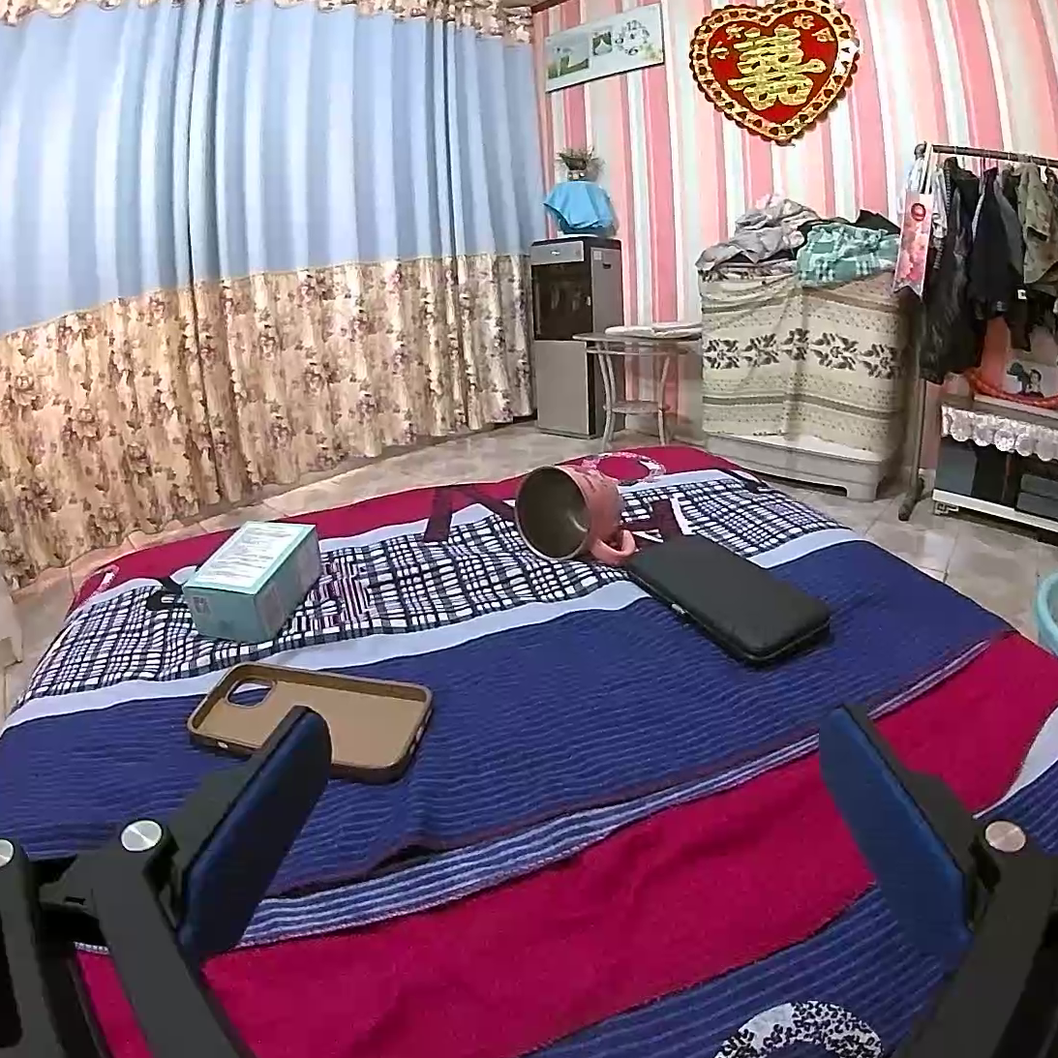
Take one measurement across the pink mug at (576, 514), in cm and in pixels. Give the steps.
Physical size ~ 8.9 cm
Endpoints: (515, 509), (620, 518)
Size in pixels = sqrt((620 - 515)**2 + (518 - 509)**2) = 105 px
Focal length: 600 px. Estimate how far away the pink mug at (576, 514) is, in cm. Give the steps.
Distance = focal length * physical size / size in pixels = 600 * 8.9 / 105 = 50.9 cm
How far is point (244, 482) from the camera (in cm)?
225.5
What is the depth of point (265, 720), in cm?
31.9
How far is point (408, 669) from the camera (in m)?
0.374
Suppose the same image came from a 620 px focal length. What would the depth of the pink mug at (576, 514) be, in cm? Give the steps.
Distance = focal length * physical size / size in pixels = 620 * 8.9 / 105 = 52.6 cm
